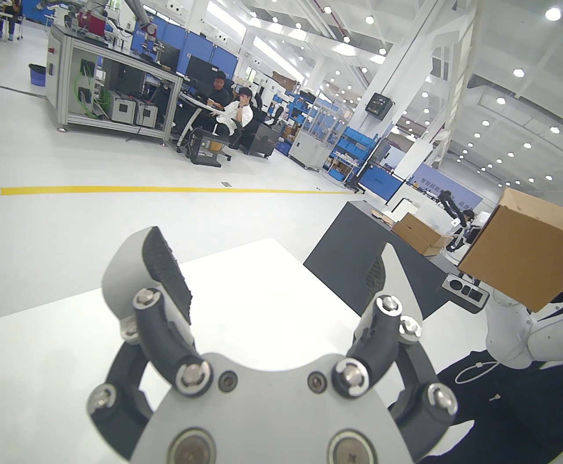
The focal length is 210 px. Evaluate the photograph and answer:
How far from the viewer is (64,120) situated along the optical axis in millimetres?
1958

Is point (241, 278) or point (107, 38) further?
point (107, 38)

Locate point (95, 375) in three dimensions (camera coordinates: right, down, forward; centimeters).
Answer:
(-31.4, 24.8, 34.2)

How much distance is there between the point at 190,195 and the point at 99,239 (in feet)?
3.396

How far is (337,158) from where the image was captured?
20.164ft

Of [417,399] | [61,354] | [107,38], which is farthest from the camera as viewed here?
[107,38]

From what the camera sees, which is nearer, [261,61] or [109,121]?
[109,121]

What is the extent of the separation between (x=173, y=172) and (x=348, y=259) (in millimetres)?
2150

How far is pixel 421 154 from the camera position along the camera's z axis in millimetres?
6297

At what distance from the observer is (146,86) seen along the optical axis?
294.2 centimetres

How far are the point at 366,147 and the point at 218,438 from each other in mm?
6795

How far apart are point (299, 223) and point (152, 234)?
2811mm

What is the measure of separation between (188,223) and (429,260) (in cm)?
175.3

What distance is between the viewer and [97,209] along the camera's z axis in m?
1.481

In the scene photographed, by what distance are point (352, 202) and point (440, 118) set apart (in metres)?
8.027

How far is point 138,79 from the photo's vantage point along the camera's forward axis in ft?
8.402

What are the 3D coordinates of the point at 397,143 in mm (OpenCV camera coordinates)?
(4153, -3063, 6924)

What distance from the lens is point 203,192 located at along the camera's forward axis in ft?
7.809

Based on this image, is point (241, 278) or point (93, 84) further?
point (93, 84)

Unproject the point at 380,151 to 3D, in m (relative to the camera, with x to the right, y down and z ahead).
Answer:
(3.097, -2.445, 6.067)

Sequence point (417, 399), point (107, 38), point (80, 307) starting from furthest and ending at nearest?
1. point (107, 38)
2. point (80, 307)
3. point (417, 399)

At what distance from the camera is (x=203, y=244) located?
172.2 centimetres

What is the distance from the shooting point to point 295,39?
19.986ft
